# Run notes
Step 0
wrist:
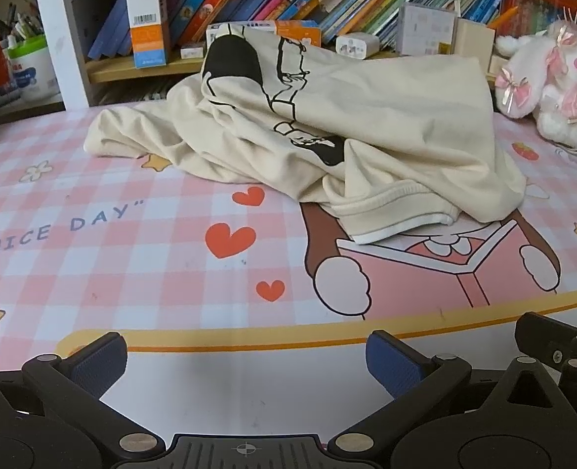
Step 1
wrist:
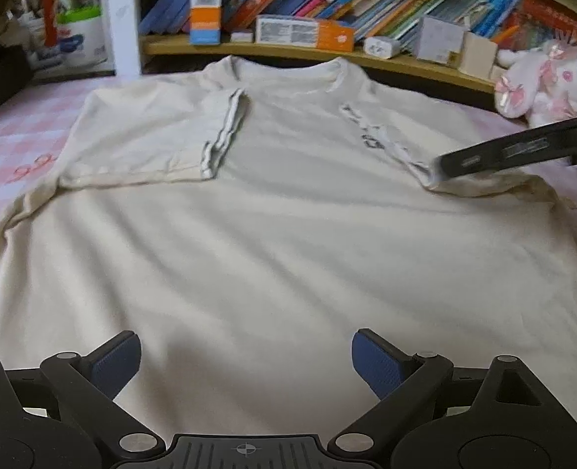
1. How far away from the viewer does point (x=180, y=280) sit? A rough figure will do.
about 20 cm
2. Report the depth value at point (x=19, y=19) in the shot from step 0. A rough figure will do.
about 44 cm
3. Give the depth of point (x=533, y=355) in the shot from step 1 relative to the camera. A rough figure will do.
about 18 cm
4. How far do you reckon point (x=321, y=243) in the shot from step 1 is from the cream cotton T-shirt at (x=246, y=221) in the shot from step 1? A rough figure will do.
about 5 cm
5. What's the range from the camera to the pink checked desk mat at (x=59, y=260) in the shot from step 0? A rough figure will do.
about 21 cm
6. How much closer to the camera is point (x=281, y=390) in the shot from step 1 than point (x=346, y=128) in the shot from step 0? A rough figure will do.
9 cm
